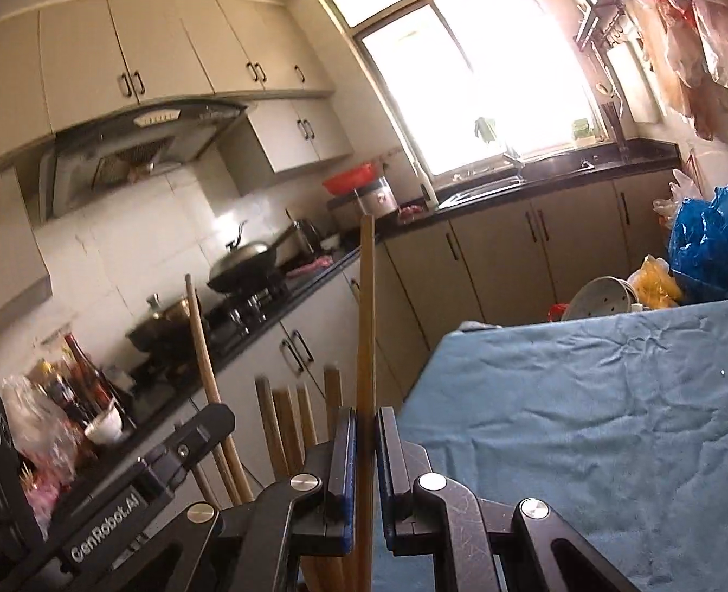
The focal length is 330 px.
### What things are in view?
A kitchen with cabinets, a range hood, pans on a stove, a sink under a window, plastic bags, a cloth-covered table, wooden sticks and a black gripper.

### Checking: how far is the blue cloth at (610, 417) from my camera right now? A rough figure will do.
25 centimeters.

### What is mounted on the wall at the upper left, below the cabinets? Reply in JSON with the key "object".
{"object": "range hood"}

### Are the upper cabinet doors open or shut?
The upper cabinet doors are shut.

